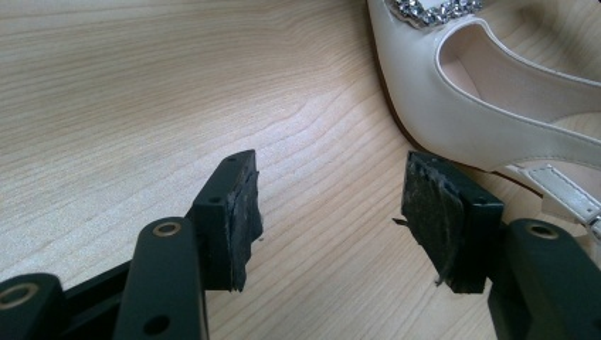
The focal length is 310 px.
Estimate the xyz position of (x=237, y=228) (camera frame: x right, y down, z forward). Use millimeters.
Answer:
(-17, 15, 81)

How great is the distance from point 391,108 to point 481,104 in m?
0.054

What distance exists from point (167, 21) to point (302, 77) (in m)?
0.076

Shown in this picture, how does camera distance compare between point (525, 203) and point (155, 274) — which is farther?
point (525, 203)

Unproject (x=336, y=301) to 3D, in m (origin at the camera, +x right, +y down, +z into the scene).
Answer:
(0.016, 0.059, 0.139)

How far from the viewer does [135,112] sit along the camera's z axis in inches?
5.33

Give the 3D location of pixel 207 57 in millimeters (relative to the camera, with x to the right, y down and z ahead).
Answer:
(-48, -58, 159)

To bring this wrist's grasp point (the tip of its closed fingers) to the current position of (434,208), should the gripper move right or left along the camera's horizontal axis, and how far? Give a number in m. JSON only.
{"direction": "right", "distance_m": 0.028}

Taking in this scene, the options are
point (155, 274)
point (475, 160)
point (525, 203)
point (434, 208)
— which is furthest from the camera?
point (525, 203)

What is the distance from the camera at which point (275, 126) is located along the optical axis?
6.26 inches

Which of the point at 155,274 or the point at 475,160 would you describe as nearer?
the point at 155,274

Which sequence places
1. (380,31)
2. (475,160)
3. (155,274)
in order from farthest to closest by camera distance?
(380,31)
(475,160)
(155,274)

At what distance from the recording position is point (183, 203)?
130mm

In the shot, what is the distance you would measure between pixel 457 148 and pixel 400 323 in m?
0.096

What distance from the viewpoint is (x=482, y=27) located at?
18.4 centimetres

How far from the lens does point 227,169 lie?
0.293ft

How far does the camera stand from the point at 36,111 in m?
0.121

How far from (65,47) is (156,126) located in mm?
52

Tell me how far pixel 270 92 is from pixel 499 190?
16.5 centimetres

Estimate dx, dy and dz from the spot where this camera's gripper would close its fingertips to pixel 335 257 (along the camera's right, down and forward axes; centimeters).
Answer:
(0.7, 3.9, 3.5)

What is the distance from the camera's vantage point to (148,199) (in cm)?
12.5

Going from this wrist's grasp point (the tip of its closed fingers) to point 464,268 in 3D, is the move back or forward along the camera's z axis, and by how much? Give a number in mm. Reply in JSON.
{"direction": "back", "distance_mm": 36}

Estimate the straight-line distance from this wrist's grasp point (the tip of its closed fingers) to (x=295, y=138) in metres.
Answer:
0.054

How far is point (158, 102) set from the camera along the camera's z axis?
0.141 m

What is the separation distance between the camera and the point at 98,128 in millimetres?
128

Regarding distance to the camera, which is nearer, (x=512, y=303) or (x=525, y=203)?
(x=512, y=303)

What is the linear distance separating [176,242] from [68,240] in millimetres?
74
